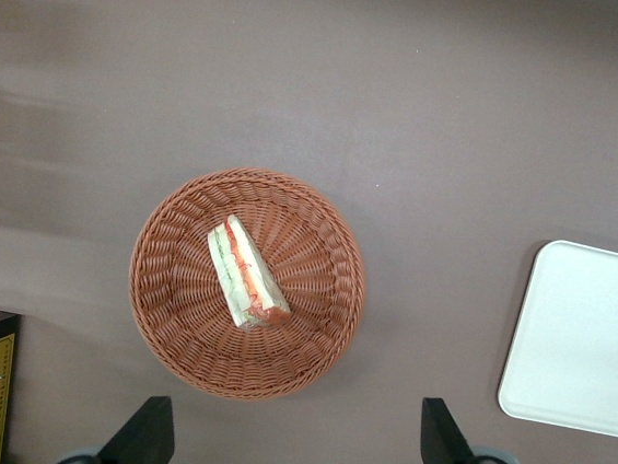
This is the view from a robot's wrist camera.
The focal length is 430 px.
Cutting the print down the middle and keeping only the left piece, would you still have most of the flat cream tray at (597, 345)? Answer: No.
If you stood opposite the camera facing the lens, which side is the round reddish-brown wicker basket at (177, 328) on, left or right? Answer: Right.
